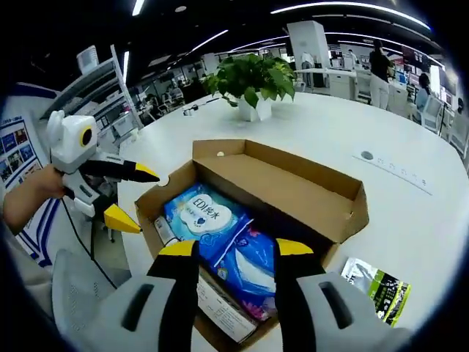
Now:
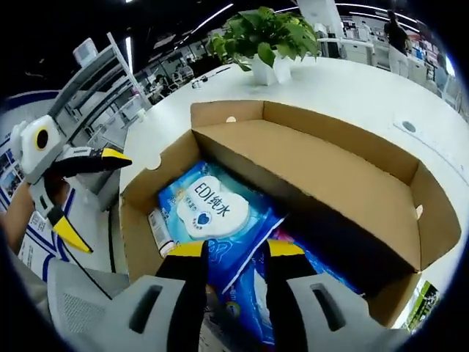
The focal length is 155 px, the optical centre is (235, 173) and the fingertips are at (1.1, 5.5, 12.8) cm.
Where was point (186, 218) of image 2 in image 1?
[188, 221]
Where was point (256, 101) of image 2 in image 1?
[240, 140]
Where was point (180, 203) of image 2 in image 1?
[182, 211]
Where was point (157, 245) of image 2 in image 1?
[162, 241]
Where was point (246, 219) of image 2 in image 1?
[230, 221]
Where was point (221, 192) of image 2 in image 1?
[213, 204]
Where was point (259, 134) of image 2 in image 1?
[240, 167]
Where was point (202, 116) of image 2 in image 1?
[200, 150]
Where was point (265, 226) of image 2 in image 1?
[241, 223]
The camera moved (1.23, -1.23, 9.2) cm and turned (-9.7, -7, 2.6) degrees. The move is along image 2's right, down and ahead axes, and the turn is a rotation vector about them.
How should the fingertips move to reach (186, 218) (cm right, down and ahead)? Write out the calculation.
Match in image 1: (188, 221)
Lens distortion: small
With the camera's turn undone = (188, 221) rotated by (9.7, 7, -2.6) degrees = (211, 194)
Disparity in x = 211 - 186 = 25 px
Pixels from centre = 211 - 235 = -24 px
Depth = (focal length × move right - pixels from centre × move ahead) / disparity = (155 × 1.23 - (-24) × 9.2) / 25 = (190.65 - (-220.8)) / 25 = 411.45 / 25 = 16.5 cm
Right of the camera ≈ -5.6 cm
Down from the camera ≈ 5.2 cm
From the fingertips = (right, down, depth) - fingertips = (-5.6, 5.2, 16.5) - (1.1, 5.5, 12.8) = (-6.7, -0.3, 3.7) cm
Is that point where the fingertips would close? no
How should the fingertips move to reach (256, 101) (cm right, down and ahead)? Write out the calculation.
Match in image 1: (240, 140)
Lens distortion: small
With the camera's turn undone = (240, 140) rotated by (9.7, 7, -2.6) degrees = (258, 110)
Disparity in y = 110 - 101 = 9 px, too small to triangulate
Estimated depth ≈ 27.2 cm
Right of the camera ≈ 4.1 cm
Down from the camera ≈ -13.8 cm
From the fingertips = (right, down, depth) - fingertips = (4.1, -13.8, 27.2) - (1.1, 5.5, 12.8) = (3.0, -19.3, 14.4) cm
Is that point where the fingertips would close? no
